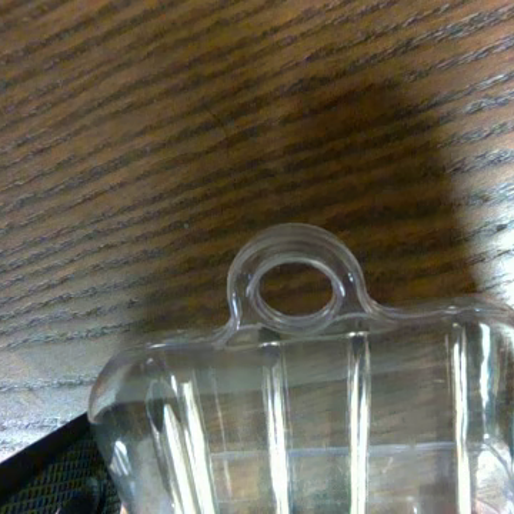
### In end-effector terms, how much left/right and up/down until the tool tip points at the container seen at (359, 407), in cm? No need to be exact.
right: 1cm, up: 2cm

